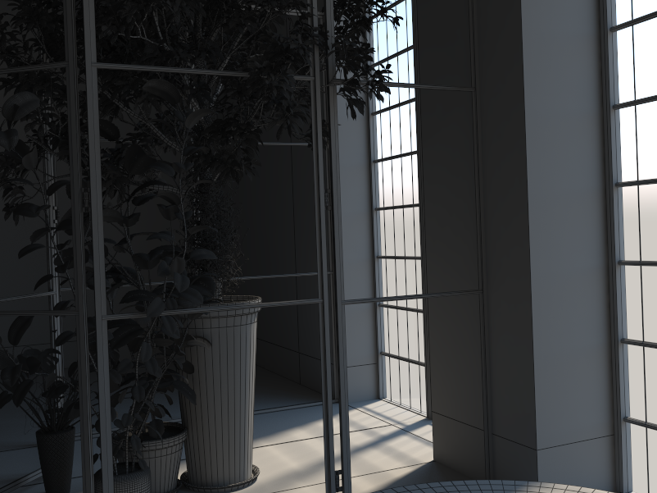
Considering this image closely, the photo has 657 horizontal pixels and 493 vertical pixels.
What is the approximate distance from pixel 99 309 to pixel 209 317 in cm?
99

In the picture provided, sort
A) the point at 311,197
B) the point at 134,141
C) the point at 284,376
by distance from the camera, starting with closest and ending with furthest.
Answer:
the point at 134,141
the point at 311,197
the point at 284,376

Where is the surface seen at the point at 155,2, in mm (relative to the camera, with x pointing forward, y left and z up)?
(3303, 789, 1108)

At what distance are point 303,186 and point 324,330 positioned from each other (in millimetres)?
3425

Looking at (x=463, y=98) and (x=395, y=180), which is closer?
(x=463, y=98)

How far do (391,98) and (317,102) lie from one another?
255 centimetres

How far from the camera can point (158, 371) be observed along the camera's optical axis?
372 cm

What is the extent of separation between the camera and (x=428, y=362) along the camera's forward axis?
5664mm

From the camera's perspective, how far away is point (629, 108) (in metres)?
3.83

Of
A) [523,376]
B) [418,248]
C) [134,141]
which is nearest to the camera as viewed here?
[523,376]

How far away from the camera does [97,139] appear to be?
3216 millimetres

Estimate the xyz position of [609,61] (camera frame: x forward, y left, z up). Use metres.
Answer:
(3.91, -1.52, 1.00)

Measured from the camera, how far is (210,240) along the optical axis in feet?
13.9

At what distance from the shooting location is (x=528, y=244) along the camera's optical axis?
3.75m

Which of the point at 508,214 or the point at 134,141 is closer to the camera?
the point at 508,214

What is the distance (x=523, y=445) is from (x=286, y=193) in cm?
411

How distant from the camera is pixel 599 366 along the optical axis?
3.94 metres

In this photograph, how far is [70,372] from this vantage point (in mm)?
3630

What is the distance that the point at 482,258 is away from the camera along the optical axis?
4.07 m

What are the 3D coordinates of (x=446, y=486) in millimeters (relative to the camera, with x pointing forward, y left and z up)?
(3082, -498, -1016)

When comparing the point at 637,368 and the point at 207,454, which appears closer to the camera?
the point at 637,368

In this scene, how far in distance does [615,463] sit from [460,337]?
107 centimetres

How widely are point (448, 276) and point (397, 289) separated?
67.5 inches
